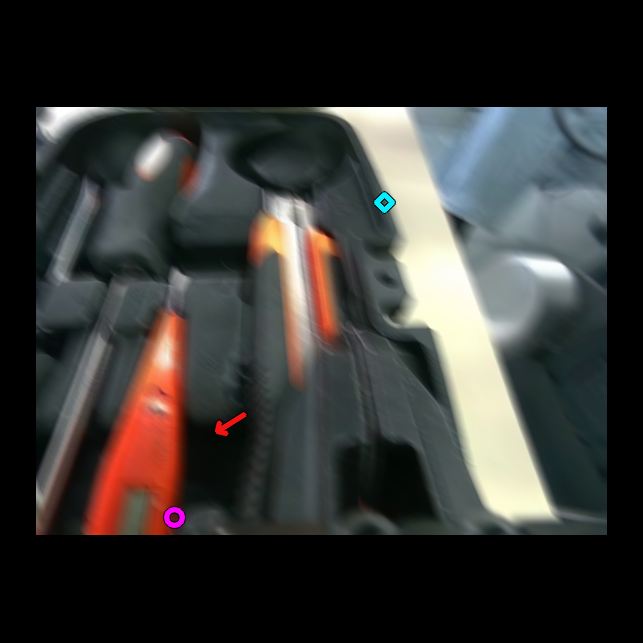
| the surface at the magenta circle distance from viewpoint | 8.5 centimetres |
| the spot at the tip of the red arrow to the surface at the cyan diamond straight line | 10.1 centimetres |
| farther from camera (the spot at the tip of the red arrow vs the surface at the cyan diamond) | the surface at the cyan diamond |
